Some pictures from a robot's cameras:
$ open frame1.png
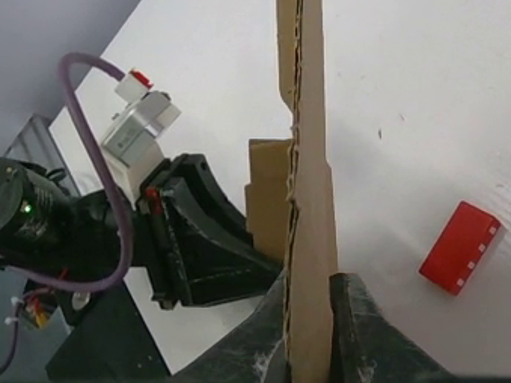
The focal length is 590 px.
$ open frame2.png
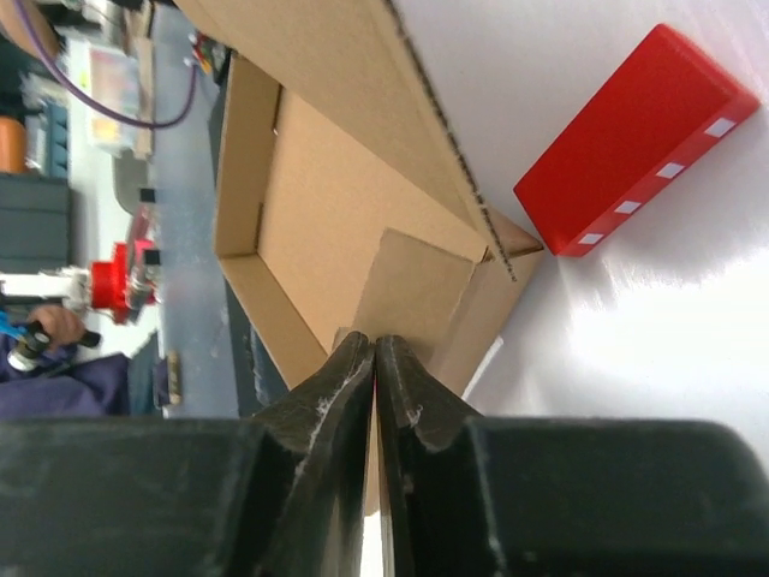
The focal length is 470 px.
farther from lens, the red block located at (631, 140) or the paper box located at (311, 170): the paper box
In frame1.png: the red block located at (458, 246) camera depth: 39 centimetres
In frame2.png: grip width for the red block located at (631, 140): 3 centimetres
